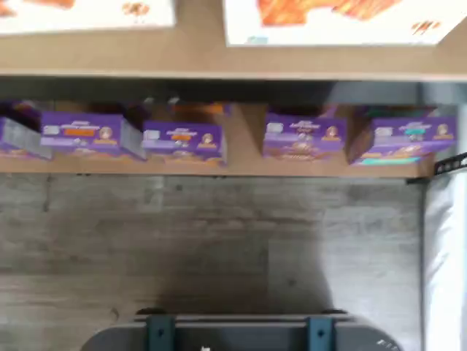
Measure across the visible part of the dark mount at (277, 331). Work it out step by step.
Physical size ≈ 43.4 cm
Opposite edges: (99, 331), (383, 331)
Apparent size = 383 − 99 = 284 px
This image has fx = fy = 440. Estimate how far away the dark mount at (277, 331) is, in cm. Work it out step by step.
Distance = focal length × physical size / apparent size = 440 × 43.4 / 284 = 67.2 cm
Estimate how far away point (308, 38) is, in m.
0.287
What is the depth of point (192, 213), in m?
1.028
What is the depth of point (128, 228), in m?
1.031
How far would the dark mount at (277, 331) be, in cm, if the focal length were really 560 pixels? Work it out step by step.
Distance = focal length × physical size / apparent size = 560 × 43.4 / 284 = 85.6 cm
